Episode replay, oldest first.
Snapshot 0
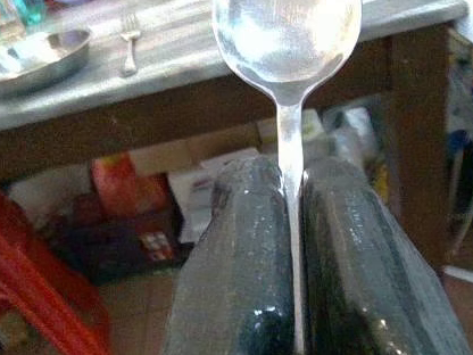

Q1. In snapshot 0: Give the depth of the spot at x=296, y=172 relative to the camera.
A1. Roughly 104 millimetres

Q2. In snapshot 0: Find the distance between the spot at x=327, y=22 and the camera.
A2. Roughly 111 millimetres

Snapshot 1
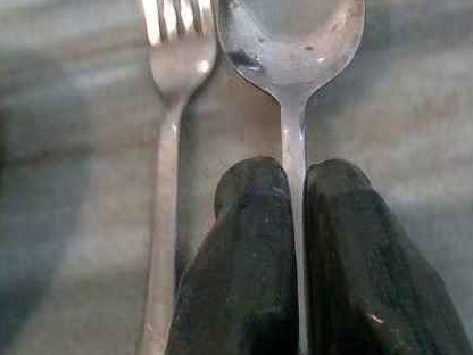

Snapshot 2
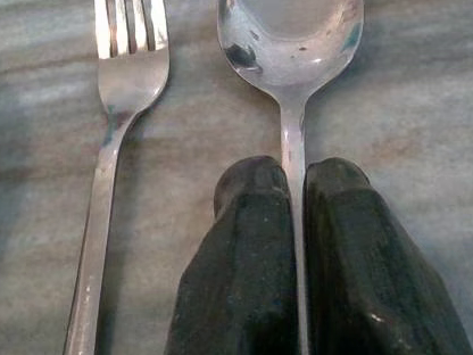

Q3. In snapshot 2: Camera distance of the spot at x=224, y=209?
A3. Roughly 92 millimetres

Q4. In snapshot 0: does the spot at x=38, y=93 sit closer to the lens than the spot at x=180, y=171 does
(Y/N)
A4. Y

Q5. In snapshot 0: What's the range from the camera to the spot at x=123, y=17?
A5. Roughly 700 millimetres

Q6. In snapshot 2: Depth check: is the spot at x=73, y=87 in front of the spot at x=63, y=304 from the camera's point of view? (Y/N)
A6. N

